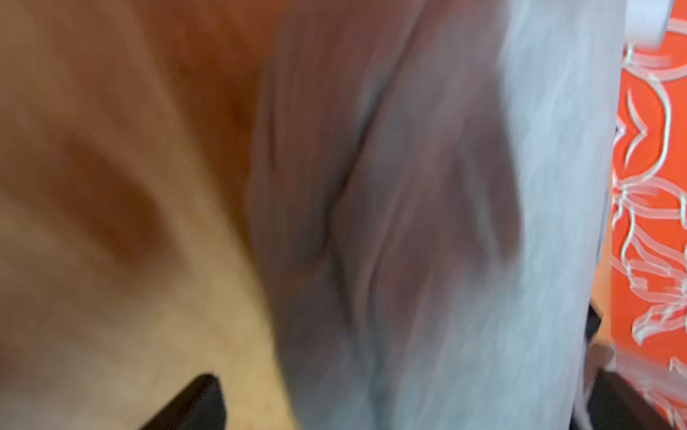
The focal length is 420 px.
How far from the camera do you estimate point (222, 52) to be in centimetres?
11.5

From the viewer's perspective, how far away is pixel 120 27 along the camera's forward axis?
97 millimetres

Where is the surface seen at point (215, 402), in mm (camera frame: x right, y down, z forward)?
(-27, 38, 103)

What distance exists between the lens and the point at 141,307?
0.118 meters

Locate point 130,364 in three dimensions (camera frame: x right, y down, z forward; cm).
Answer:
(-5.2, 3.4, 12.0)

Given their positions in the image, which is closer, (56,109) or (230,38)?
(56,109)

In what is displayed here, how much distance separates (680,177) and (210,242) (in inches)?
26.49

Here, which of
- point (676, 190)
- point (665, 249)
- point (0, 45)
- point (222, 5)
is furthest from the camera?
point (665, 249)

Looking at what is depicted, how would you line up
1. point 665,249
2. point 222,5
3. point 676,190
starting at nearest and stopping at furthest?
1. point 222,5
2. point 676,190
3. point 665,249

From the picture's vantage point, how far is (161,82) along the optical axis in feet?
0.348

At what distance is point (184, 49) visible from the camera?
10.8cm

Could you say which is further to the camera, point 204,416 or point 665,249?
point 665,249

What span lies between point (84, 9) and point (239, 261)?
0.239ft

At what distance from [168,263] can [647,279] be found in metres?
0.847

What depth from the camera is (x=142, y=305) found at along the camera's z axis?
0.118 metres

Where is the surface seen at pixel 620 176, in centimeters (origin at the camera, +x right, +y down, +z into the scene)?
(43.4, -5.5, 60.8)

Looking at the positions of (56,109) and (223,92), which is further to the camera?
(223,92)

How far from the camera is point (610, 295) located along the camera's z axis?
769 mm

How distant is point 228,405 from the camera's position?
0.147 meters

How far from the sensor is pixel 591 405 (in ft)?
0.312

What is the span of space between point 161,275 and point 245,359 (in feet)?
0.140

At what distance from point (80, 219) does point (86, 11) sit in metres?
0.042

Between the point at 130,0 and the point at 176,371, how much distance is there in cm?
9.1
